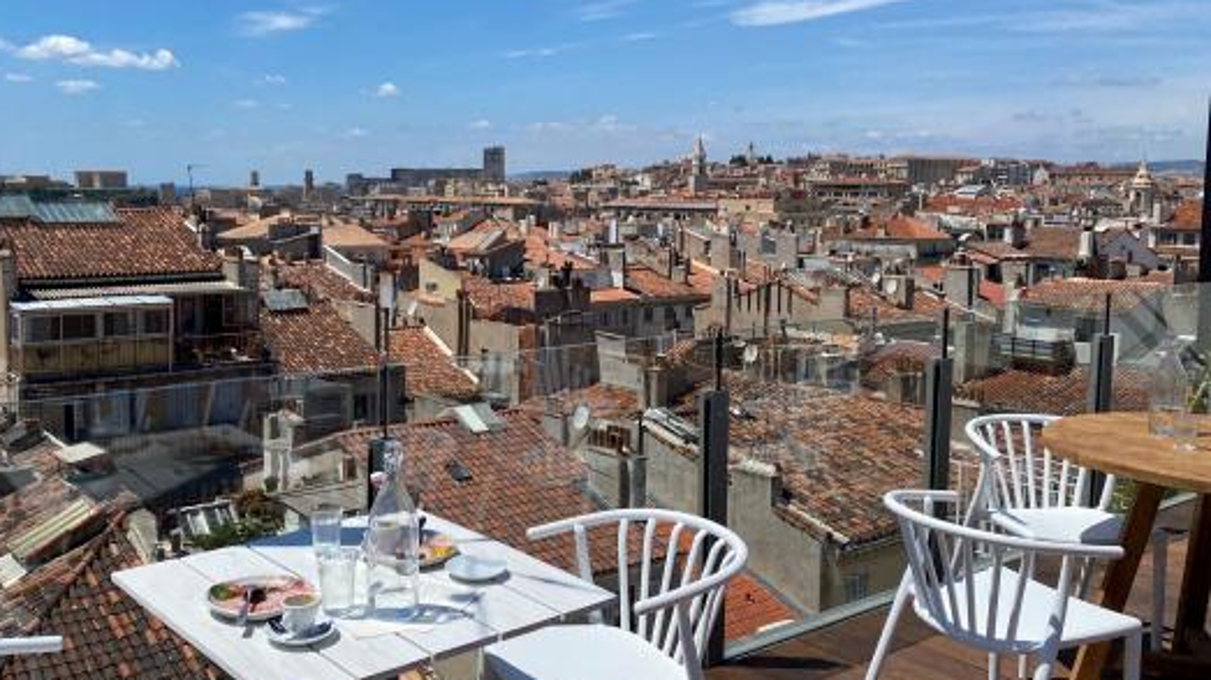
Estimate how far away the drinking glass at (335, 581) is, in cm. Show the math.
Edge pixels: (338, 545), (341, 617)
Real size ≈ 12.5 cm
Size in pixels = √((341 − 338)² + (617 − 545)²) = 72 px
Focal length ≈ 1160 px
Depth = focal length × real size ÷ size in pixels = 1160 × 12.5 ÷ 72 = 201.4 cm
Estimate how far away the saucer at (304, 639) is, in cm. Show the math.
Edge pixels: (266, 633), (337, 633)
Real size ≈ 11.3 cm
Size in pixels = 337 − 266 = 71 px
Depth = focal length × real size ÷ size in pixels = 1160 × 11.3 ÷ 71 = 184.6 cm
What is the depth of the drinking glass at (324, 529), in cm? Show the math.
Edge pixels: (325, 503), (325, 554)
Real size ≈ 9.3 cm
Size in pixels = 554 − 503 = 51 px
Depth = focal length × real size ÷ size in pixels = 1160 × 9.3 ÷ 51 = 211.5 cm
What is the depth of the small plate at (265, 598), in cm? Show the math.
Edge pixels: (206, 599), (311, 591)
Real size ≈ 18.4 cm
Size in pixels = √((311 − 206)² + (599 − 591)²) = 105 px
Depth = focal length × real size ÷ size in pixels = 1160 × 18.4 ÷ 105 = 203.3 cm
